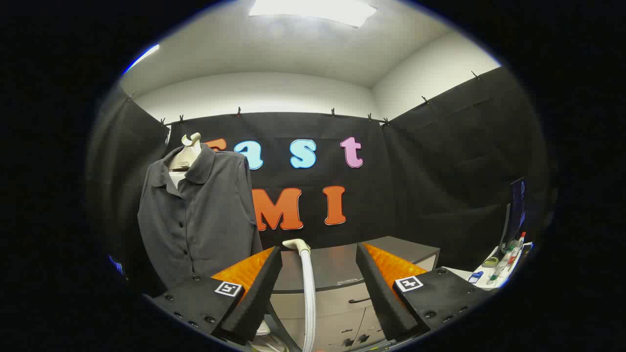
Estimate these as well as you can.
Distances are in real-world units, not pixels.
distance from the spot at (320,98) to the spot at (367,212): 1.60m
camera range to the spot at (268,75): 1.62m
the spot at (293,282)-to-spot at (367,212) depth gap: 0.87m
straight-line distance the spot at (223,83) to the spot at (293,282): 2.37m
